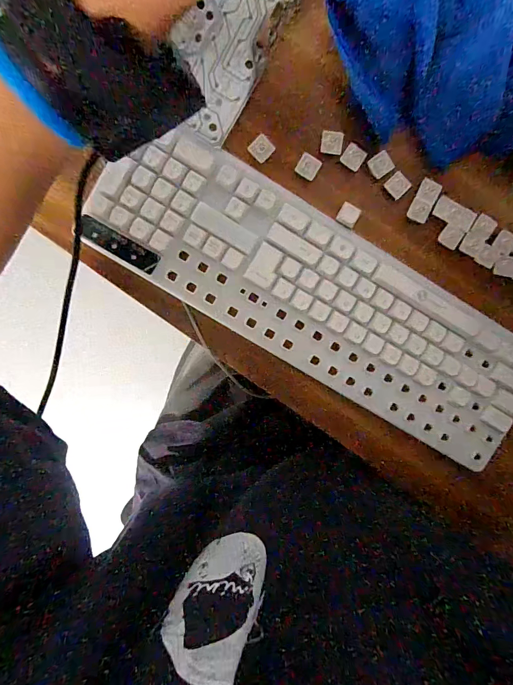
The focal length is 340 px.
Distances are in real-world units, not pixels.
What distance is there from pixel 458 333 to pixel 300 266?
0.505 feet

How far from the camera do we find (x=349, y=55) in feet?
0.902

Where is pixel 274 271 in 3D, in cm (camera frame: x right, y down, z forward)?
(1.6, -6.2, 29.5)

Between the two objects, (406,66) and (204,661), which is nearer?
(204,661)

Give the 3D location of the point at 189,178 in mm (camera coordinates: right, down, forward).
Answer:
(-56, -138, 285)

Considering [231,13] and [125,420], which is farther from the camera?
[125,420]

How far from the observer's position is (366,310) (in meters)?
0.301

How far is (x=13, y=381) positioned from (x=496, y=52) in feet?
1.444

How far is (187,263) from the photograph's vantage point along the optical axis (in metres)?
0.292

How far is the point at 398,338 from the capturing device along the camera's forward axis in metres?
0.304

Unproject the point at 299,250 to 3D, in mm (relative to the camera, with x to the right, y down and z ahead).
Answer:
(37, -80, 294)

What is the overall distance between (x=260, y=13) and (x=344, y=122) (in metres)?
0.109

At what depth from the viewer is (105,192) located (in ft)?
0.921

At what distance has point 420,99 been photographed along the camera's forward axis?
278mm

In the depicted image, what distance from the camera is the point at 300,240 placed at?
293mm

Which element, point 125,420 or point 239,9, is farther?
point 125,420

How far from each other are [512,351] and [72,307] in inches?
18.16

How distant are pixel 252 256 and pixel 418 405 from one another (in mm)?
202

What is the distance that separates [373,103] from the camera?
28.3cm

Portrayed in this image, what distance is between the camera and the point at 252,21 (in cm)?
27.6

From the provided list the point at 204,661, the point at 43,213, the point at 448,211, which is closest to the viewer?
the point at 204,661

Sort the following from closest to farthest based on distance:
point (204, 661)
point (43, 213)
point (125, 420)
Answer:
point (204, 661)
point (43, 213)
point (125, 420)

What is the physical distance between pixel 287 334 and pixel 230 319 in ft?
0.171
